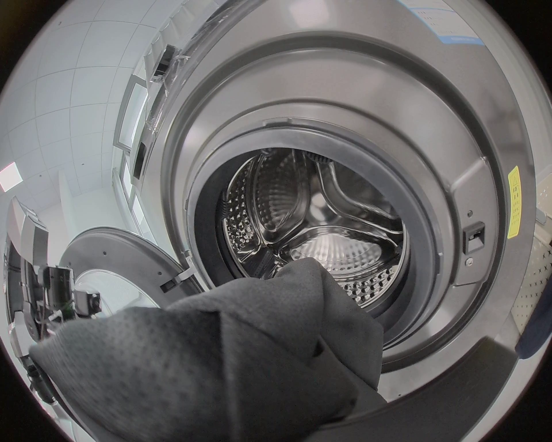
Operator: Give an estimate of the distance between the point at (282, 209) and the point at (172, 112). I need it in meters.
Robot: approx 0.383 m
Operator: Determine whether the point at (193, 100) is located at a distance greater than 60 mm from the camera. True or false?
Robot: True.
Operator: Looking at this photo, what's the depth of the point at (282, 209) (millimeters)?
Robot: Maybe 478 mm.
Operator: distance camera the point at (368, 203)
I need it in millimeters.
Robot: Approximately 351 mm.
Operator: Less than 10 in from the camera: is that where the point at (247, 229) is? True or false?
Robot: False.
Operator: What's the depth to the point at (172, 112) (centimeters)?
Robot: Approximately 14.2 cm.
